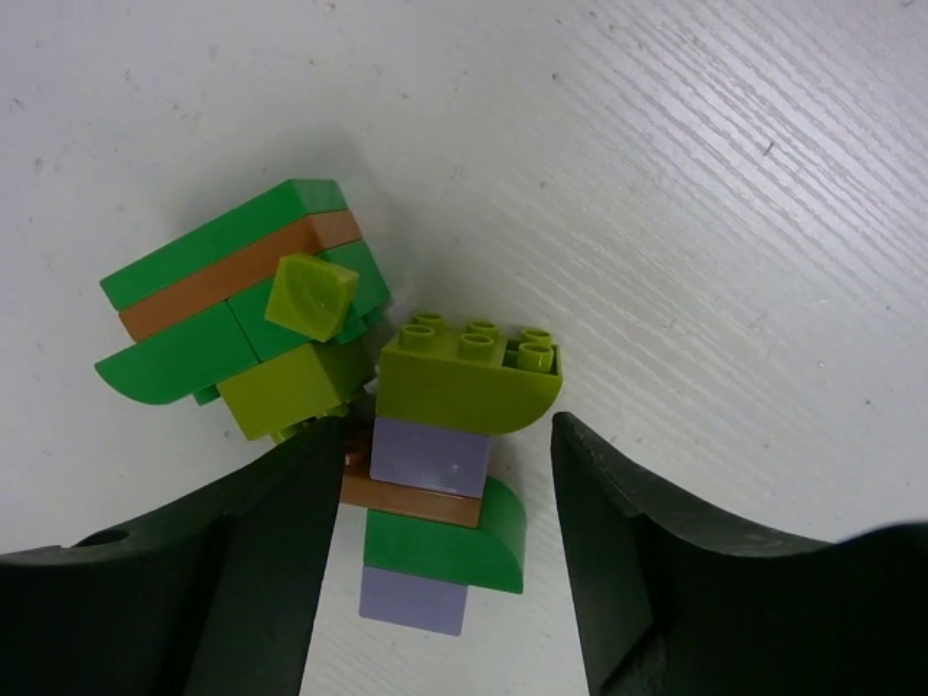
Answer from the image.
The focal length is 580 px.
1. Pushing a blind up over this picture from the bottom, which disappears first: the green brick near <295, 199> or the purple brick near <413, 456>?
The purple brick.
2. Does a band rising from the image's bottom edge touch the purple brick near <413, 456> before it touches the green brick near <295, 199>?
Yes.
